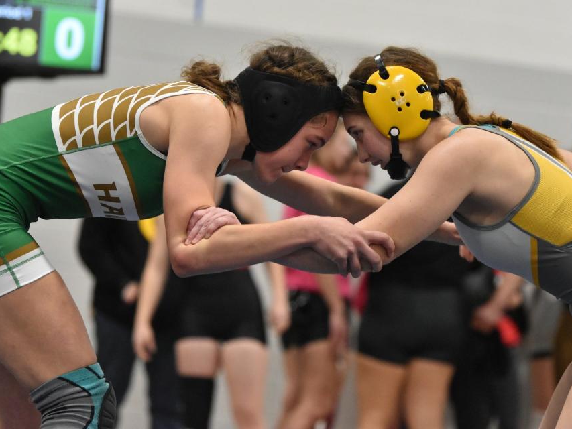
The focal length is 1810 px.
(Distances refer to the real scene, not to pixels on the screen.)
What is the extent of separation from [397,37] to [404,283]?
5.87 m

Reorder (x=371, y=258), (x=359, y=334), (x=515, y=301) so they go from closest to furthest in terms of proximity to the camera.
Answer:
(x=371, y=258) < (x=359, y=334) < (x=515, y=301)

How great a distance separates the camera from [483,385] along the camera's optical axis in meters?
11.3

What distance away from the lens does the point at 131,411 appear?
12.6 m

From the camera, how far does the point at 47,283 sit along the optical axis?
4.56 meters

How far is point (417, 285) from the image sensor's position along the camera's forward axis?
888 centimetres

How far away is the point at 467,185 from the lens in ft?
14.5

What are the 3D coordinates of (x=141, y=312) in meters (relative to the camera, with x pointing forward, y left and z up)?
(9.01, 0.72, -0.49)

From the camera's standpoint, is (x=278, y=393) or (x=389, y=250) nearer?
(x=389, y=250)

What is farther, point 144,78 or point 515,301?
point 144,78

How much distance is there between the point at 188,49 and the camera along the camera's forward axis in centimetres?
1324

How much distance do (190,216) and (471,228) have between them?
0.82 meters

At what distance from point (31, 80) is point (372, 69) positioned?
7.80m

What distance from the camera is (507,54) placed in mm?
14951

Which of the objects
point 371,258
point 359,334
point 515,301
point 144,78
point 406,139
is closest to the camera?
point 371,258

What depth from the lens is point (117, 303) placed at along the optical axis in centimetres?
988

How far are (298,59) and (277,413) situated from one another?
26.7ft

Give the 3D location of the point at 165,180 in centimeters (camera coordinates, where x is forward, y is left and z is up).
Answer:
(441, 29, 8)

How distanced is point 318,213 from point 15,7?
465 cm

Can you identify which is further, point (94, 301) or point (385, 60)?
point (94, 301)

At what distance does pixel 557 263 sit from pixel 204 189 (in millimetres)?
934

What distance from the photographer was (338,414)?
13.4 meters

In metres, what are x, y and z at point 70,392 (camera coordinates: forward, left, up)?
(4.43, 0.53, -0.44)
